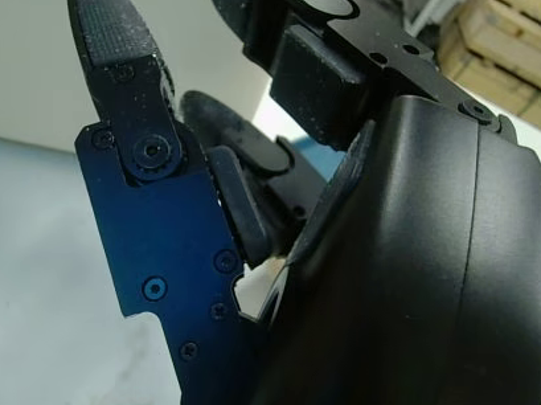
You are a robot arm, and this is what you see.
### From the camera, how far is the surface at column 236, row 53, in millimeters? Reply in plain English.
It's about 217 mm away.

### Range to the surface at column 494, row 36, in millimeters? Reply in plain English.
It's roughly 2613 mm from the lens.

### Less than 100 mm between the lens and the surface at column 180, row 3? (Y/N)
N

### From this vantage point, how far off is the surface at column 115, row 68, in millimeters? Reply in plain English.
It's roughly 78 mm from the lens.

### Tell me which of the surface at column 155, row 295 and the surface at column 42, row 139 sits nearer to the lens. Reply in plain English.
The surface at column 155, row 295 is closest.

